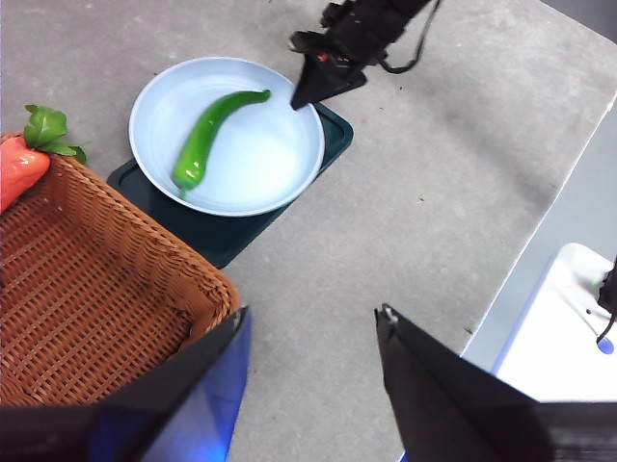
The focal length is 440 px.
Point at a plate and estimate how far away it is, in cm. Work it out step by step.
Location: (266, 154)
Endpoints: (129, 136), (323, 136)
Size in pixels = 323 - 129 = 194 px
Real size ~ 21.6 cm
Distance from the camera = focal length * real size / size in pixels = 440 * 21.6 / 194 = 49.0 cm
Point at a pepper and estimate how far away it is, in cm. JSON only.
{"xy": [189, 168], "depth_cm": 47.4}
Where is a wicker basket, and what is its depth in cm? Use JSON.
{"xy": [106, 293], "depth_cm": 40.9}
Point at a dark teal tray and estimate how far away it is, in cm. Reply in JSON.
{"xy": [219, 238], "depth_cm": 46.1}
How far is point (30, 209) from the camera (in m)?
0.436
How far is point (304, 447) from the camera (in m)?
0.380
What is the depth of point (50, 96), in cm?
52.3
